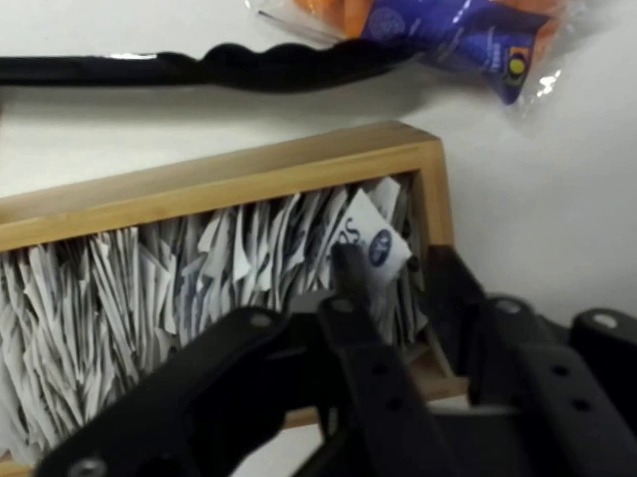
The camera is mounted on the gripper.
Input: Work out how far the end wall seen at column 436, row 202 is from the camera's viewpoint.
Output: Around 17.6 cm.
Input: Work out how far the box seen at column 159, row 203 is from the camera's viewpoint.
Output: Around 16.9 cm.
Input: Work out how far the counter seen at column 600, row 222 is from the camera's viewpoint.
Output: Around 24.9 cm.
